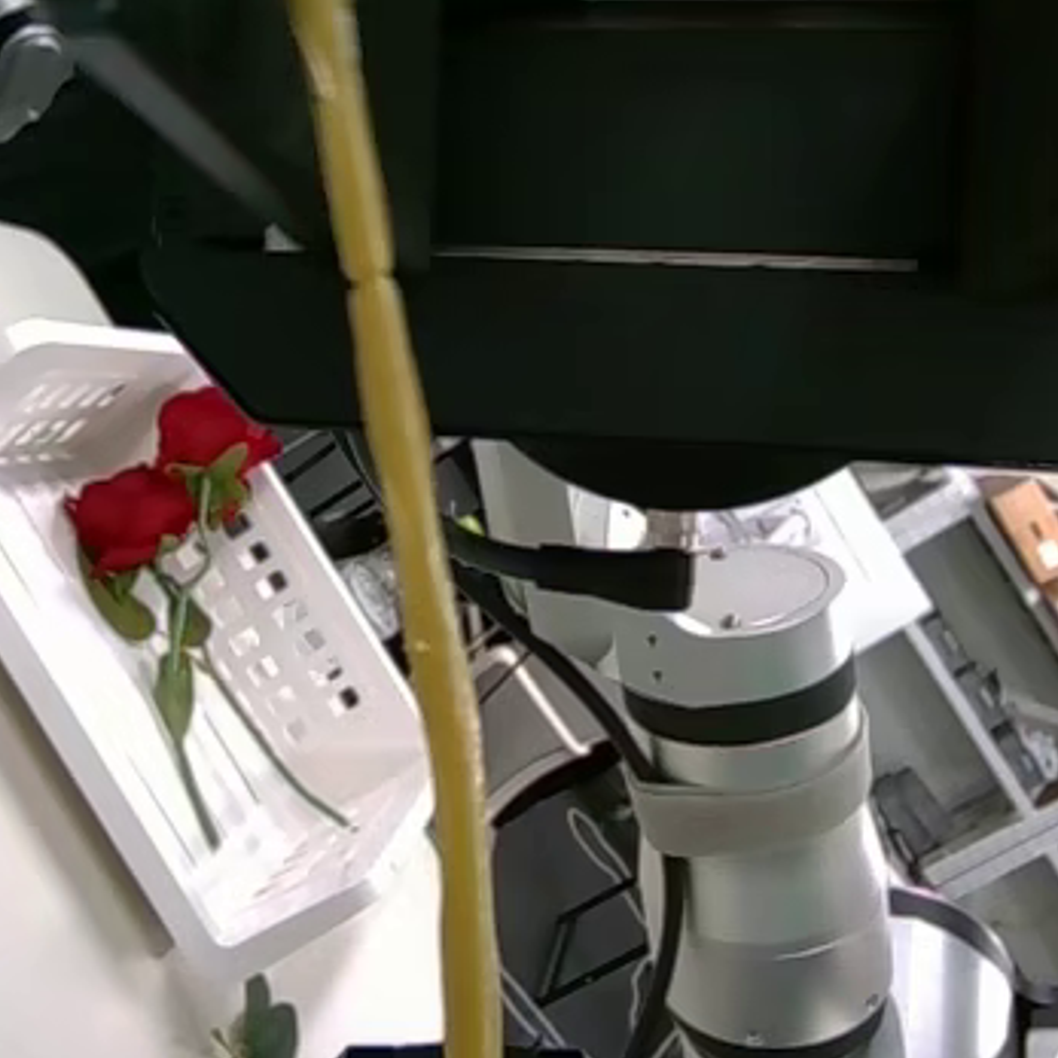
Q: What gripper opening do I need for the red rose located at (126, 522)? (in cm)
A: 7.6 cm
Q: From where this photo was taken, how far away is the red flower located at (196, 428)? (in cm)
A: 80.2 cm
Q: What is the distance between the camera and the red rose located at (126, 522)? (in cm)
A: 76.4 cm
